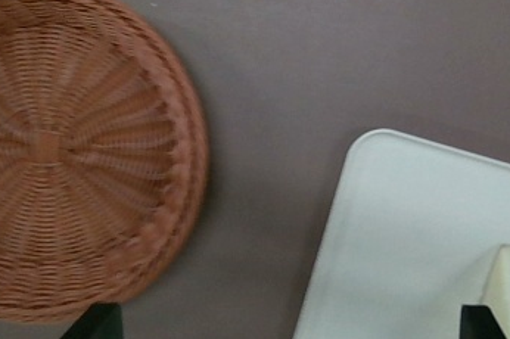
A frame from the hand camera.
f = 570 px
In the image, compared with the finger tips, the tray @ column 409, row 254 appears higher.
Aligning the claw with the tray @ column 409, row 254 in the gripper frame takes 3 inches right and 5 inches down.
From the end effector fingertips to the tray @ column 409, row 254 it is 16 inches.
